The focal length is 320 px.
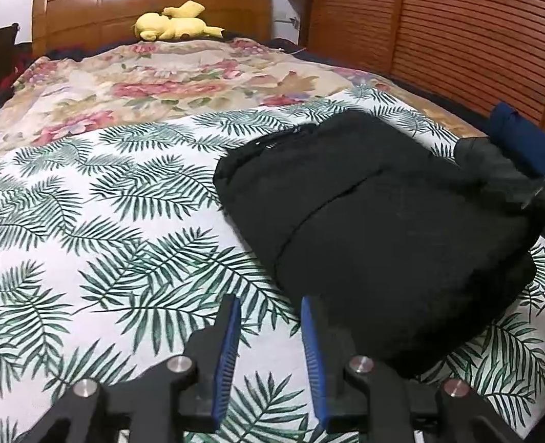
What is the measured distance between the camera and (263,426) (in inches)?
7.07

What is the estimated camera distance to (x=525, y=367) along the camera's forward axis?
0.673 ft

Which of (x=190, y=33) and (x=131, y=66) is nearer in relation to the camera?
(x=131, y=66)

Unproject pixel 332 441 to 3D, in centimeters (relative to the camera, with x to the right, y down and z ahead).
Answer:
(4.0, 14.9, 17.4)

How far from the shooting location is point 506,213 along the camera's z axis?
7.24 inches

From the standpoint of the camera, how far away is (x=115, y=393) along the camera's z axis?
0.069 meters

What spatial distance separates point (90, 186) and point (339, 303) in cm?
40.7

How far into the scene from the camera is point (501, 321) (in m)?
0.248

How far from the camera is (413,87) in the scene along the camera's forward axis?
0.874 meters

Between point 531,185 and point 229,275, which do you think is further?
point 229,275

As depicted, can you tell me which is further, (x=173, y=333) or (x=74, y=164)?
(x=74, y=164)

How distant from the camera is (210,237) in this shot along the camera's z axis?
0.351 m

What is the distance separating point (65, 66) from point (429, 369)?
1683 millimetres

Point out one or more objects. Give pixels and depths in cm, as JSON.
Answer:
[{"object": "fern-print bed cover", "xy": [46, 241], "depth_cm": 32.1}]

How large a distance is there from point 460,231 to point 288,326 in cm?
15.6

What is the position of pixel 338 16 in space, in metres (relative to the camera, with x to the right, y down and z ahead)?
(0.328, -1.030, 1.314)

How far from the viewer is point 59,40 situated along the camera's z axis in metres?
1.255

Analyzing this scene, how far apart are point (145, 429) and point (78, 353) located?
207 mm
